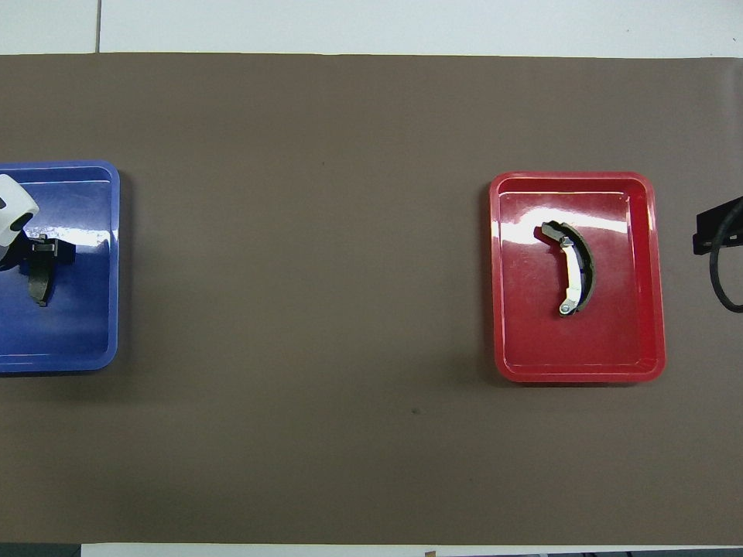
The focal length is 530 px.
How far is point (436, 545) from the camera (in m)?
0.813
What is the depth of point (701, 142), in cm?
88.3
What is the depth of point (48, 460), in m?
0.819
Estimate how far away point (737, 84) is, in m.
0.892
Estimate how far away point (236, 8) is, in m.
0.915
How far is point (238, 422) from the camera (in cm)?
83.4
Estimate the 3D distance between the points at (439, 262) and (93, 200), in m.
0.577
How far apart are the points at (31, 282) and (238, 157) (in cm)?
38.7
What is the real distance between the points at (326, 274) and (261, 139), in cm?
25.1
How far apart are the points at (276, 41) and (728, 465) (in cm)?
99.9
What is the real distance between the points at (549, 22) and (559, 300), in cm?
48.2
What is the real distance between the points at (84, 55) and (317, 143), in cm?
42.9
